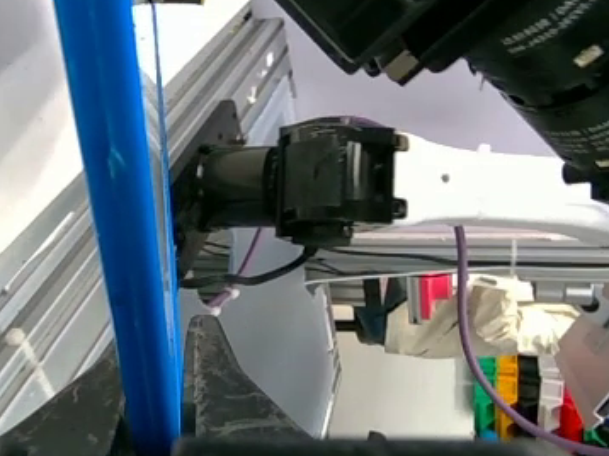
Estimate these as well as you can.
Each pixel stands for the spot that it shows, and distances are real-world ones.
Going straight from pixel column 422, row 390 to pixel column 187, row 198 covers 2522 millimeters.
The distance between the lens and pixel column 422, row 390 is 2847 millimeters.
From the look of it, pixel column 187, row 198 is 492 millimeters from the camera.
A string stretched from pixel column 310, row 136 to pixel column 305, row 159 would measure 16 millimeters.
